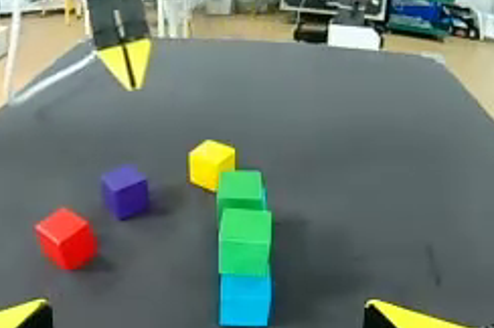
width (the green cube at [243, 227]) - 29 millimetres.
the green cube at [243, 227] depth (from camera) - 250 millimetres.
